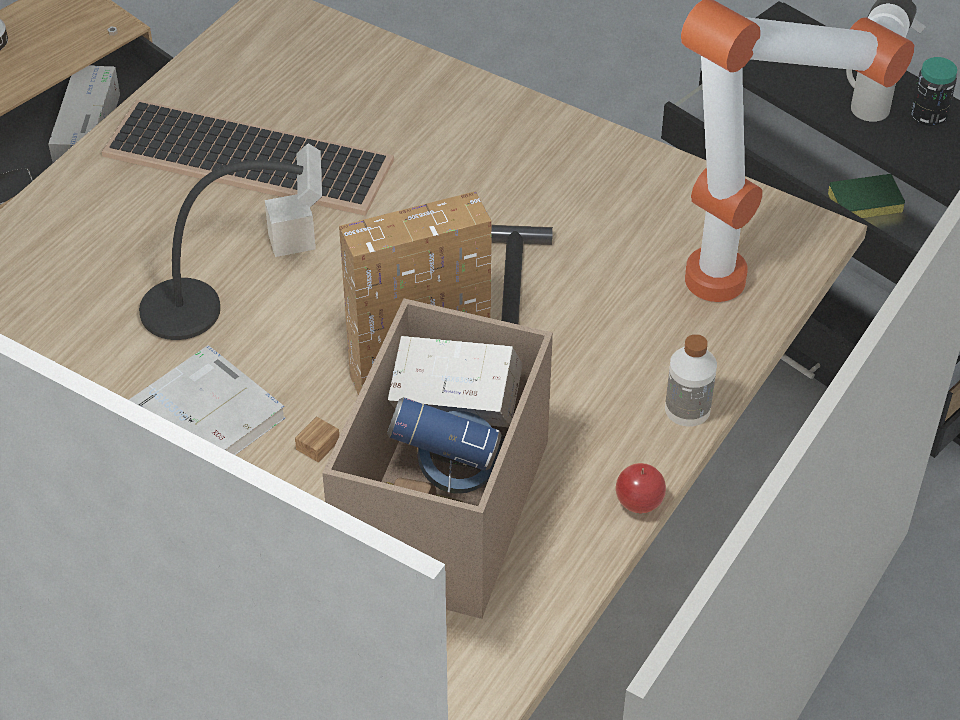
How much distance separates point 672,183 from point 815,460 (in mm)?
767

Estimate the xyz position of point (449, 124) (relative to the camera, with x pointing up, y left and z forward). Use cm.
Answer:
(37.3, 4.8, 301.0)

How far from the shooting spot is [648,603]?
319.6cm

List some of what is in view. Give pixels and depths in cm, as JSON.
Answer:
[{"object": "bottle", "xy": [691, 383], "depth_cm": 253.3}, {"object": "block", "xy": [317, 439], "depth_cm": 254.8}]

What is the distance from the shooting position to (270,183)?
114.01 inches

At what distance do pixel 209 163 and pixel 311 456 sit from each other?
1.961ft

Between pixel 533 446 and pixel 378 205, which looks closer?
pixel 533 446

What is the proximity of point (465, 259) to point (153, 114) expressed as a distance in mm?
761

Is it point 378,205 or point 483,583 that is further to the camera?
point 378,205

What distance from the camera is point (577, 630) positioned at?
2.379 m

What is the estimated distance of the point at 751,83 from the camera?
3297mm

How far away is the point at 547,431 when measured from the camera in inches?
100.68

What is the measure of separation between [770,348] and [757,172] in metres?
0.599

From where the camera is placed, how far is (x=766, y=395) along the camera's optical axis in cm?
350.2

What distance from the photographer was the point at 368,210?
2.879 metres

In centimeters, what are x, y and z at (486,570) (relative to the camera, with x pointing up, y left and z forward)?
(-25.9, -0.8, 233.9)

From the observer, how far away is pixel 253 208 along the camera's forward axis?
288.1 cm
